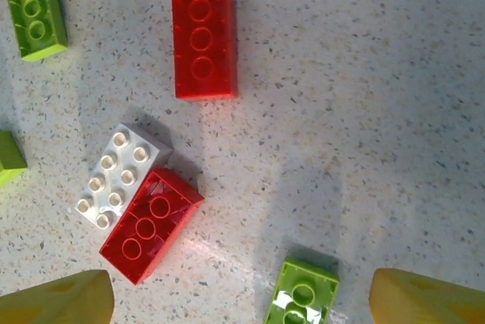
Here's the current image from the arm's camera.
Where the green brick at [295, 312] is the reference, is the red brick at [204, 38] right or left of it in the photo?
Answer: left
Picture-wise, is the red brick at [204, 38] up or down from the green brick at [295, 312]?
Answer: up
